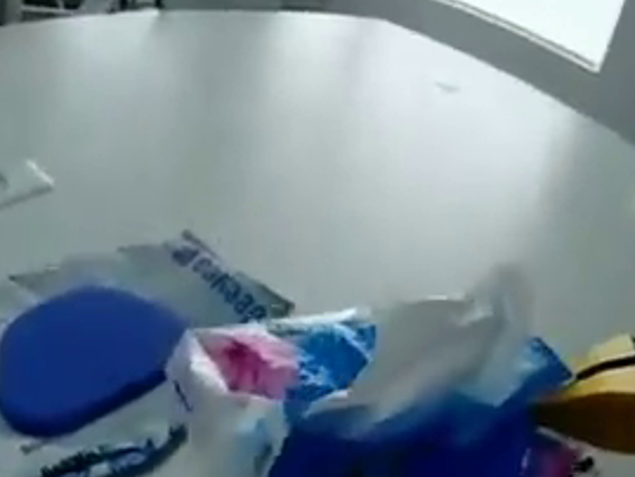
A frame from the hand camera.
Find the distance between the surface at 560,48 and the camera. No need to be exact. 191 cm
hey which is further back, the table at 329,135 or the tissue pack at 428,414 The table
What is the distance between the camera and the surface at 357,220? No need to be exact. 42 cm
Tell me the distance from the viewpoint to the surface at 192,48. No need to be exact. 72 cm
From where the camera stands, is the surface at 579,41 or the surface at 279,452 closer? The surface at 279,452
What is the distance between the table at 329,135 and the tissue pack at 428,414, measured point to point? No need to be exact. 45 cm
Does the surface at 473,208 lie farther from the camera than the surface at 558,343? Yes
Determine the distance from the surface at 560,48 to the surface at 192,48. No need to be exact. 182 cm
